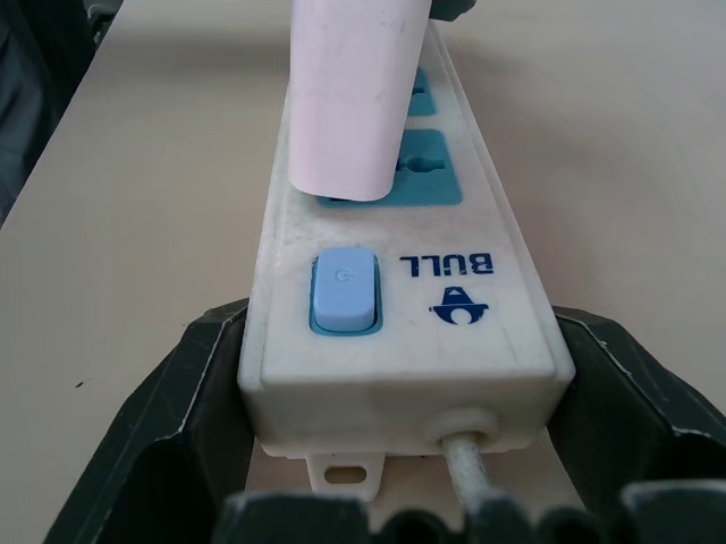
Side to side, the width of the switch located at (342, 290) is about 1.1 cm.
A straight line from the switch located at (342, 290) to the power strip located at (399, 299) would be 1.1 cm long.
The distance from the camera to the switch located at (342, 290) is 7.6 cm.
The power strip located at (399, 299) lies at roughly 7.9 cm from the camera.
